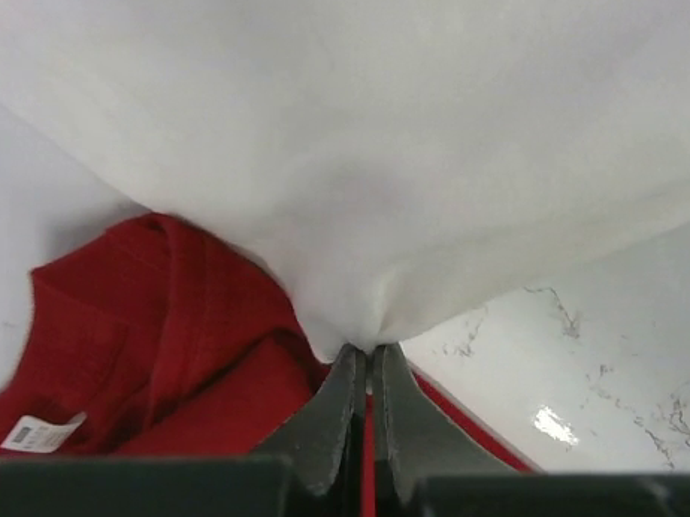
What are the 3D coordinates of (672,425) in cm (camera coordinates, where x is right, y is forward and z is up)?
(10.7, 18.2, -5.4)

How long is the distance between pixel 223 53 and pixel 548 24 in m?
0.068

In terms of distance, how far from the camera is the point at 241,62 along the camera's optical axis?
13.0 cm

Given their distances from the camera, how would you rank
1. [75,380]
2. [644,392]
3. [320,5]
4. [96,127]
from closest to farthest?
1. [320,5]
2. [96,127]
3. [644,392]
4. [75,380]

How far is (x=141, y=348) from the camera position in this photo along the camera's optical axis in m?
0.185

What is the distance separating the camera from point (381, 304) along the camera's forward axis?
152mm

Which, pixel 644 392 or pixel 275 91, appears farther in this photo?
pixel 644 392

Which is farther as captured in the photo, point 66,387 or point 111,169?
point 66,387

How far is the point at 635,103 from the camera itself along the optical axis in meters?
0.122

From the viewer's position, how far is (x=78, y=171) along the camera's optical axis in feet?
0.505

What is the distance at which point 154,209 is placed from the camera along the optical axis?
6.22 inches

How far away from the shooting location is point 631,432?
0.187 meters

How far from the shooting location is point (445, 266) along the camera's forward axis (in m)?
0.152

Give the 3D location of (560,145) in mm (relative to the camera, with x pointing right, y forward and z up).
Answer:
(48, 129, 25)

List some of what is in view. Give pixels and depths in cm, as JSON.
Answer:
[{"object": "white cloth", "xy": [399, 139], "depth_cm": 13.4}]

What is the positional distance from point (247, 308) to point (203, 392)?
0.035 meters

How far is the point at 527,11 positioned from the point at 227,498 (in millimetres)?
111

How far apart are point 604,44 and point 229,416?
5.09 inches
